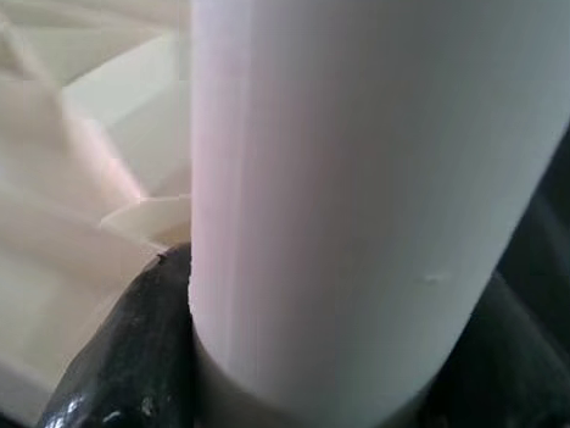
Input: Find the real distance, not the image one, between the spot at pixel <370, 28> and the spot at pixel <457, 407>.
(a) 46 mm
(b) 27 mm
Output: a
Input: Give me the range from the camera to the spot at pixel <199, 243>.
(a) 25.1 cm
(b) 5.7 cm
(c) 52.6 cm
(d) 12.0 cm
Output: b
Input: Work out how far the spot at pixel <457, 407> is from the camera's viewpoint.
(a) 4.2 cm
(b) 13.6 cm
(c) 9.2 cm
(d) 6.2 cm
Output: d
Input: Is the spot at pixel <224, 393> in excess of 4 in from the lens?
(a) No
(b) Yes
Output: a
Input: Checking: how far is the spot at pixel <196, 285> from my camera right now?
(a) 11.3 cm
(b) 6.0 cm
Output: b
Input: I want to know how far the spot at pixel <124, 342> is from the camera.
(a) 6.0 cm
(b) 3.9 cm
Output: a
